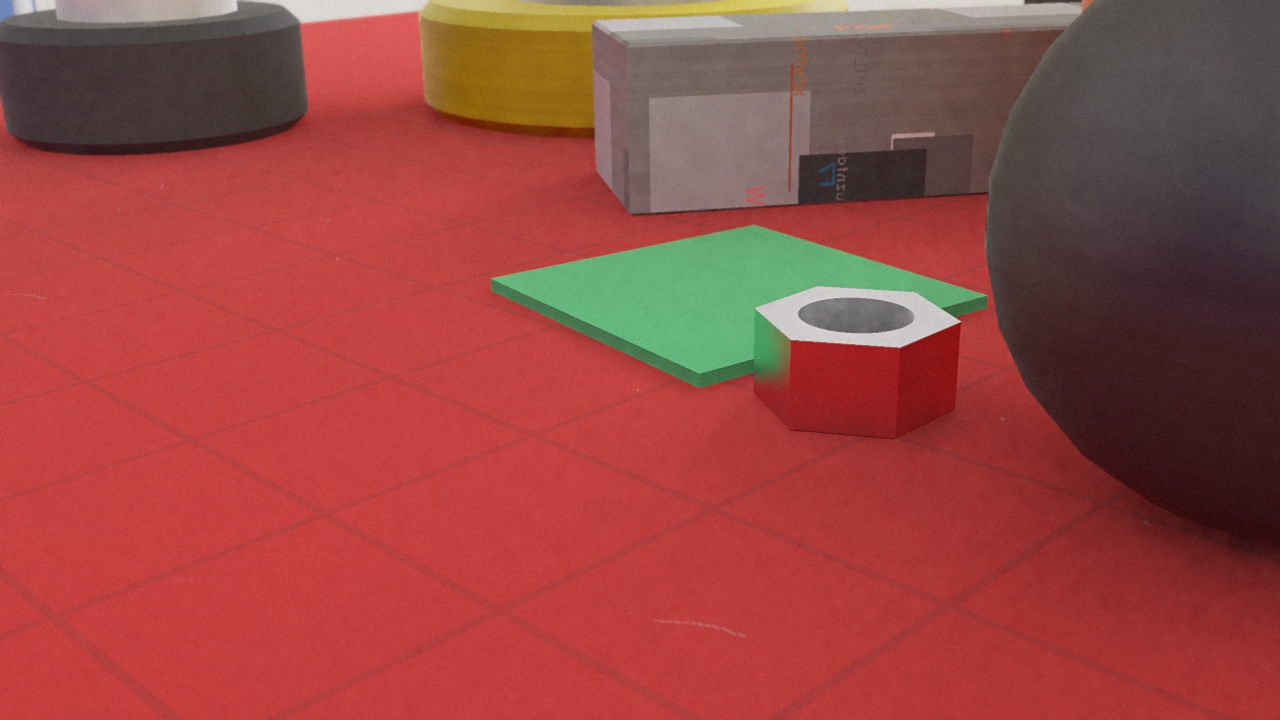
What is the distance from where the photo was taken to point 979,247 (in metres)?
0.282

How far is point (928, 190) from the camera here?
0.322m

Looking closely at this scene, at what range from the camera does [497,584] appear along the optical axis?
0.154 metres

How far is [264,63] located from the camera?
39.8 centimetres

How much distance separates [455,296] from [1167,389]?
14.9cm

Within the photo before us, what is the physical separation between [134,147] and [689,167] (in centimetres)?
17.1

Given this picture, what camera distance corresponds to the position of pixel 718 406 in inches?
7.98

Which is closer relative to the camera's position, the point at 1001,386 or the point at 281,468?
the point at 281,468

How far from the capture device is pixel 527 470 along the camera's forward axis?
183 mm

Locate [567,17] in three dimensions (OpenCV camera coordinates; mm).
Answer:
(-20, -97, 389)

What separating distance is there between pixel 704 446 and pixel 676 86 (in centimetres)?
13.5

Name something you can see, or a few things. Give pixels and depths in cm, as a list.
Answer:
- nut (855, 366): 18.8 cm

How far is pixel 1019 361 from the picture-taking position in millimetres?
158

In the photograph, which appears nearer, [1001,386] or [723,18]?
[1001,386]

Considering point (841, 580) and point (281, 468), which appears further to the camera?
point (281, 468)

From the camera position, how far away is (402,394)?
0.209 metres

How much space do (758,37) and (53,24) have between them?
0.210m

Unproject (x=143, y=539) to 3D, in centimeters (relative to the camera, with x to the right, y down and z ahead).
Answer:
(-6.0, 2.2, 16.6)
